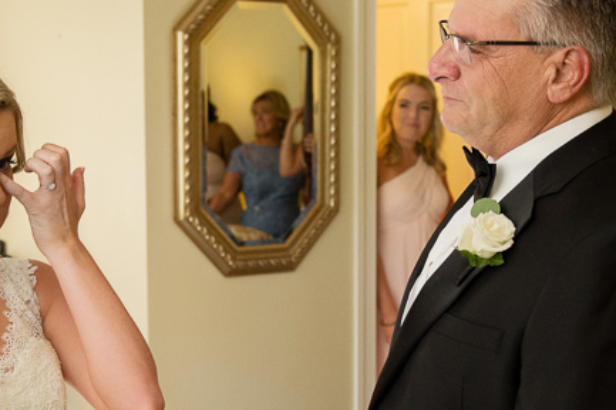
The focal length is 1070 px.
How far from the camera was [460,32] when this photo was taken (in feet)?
4.73

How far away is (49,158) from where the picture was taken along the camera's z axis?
1441 mm

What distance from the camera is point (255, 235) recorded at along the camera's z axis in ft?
11.7

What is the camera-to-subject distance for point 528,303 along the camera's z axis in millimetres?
1290

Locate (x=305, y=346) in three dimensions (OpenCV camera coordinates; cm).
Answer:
(-1, 49, 368)

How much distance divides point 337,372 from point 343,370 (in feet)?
0.08

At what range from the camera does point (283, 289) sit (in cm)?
362

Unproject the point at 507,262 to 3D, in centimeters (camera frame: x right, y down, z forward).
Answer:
(25, 7, 135)

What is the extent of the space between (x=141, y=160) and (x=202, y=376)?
2.41 feet

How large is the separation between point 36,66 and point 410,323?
285 centimetres

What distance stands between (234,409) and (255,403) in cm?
8

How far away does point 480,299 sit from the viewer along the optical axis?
135cm

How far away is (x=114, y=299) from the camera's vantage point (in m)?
1.55

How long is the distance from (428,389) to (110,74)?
7.69 ft

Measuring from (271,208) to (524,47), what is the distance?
2239 millimetres

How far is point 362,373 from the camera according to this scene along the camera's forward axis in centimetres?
379

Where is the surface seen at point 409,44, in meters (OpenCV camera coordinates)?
(0.46, -0.73, 4.97)

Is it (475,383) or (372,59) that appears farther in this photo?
(372,59)

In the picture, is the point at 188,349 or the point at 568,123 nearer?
the point at 568,123

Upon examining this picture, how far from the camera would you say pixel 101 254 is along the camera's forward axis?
11.7 feet

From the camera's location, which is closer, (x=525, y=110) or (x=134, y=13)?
(x=525, y=110)
